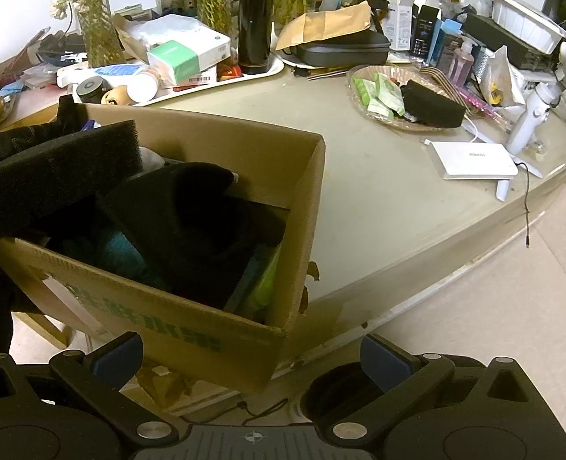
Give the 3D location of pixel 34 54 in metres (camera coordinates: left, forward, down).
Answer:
(0.816, 0.781, -0.624)

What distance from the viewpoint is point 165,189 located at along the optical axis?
0.709 feet

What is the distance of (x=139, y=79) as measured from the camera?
1.655 ft

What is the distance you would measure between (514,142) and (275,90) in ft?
1.548

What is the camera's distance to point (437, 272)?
1.631 ft

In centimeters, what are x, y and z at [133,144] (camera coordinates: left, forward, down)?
(11.2, 23.1, -6.7)

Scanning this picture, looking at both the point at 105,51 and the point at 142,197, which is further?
the point at 105,51

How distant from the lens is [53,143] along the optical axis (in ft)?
0.612

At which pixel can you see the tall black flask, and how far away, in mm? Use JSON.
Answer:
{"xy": [255, 17], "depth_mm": 545}

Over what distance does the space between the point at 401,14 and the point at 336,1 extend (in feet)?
0.575

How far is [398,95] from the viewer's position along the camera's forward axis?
0.575m

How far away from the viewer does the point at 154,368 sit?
10.98 inches

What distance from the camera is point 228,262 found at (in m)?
0.234

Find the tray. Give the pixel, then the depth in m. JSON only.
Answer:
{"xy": [271, 68], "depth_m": 0.659}

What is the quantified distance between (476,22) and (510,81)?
0.846 ft

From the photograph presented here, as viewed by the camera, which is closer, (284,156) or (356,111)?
(284,156)

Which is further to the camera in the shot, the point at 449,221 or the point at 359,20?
the point at 359,20

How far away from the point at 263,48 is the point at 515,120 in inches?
22.50

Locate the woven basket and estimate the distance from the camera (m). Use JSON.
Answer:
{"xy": [360, 75], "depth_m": 0.633}

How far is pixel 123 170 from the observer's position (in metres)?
0.228
